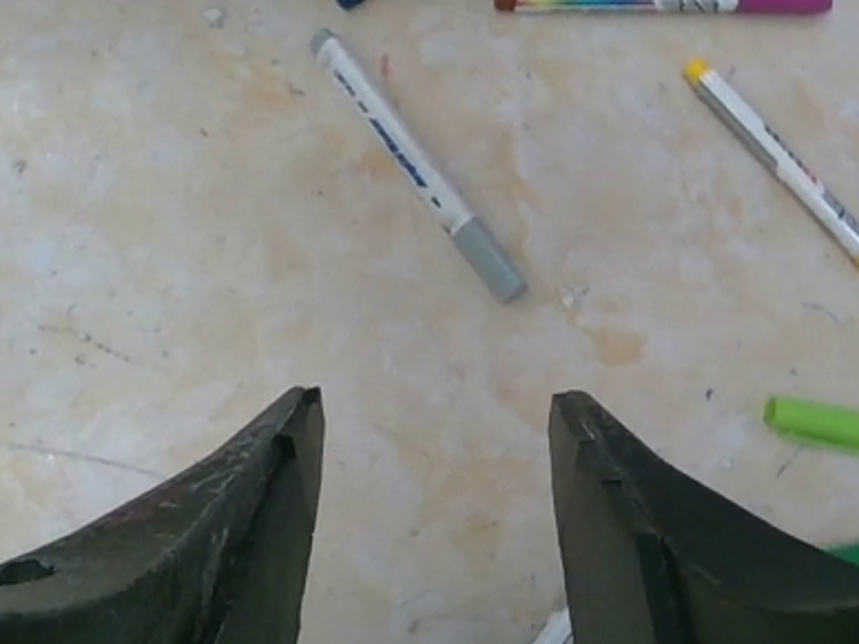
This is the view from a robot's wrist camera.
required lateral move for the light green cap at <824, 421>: right
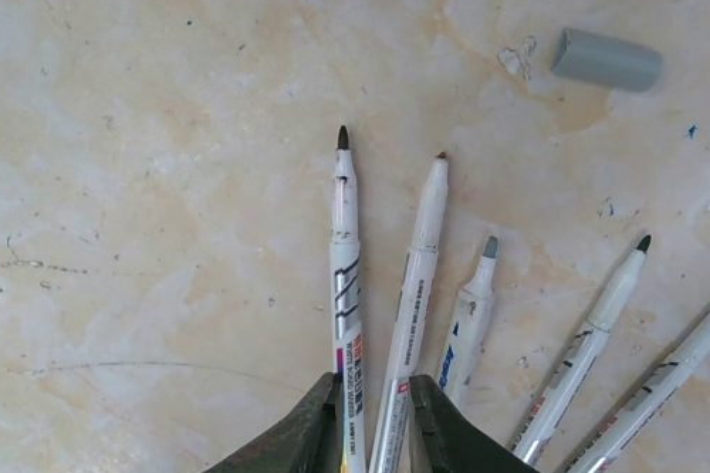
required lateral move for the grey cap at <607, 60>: right
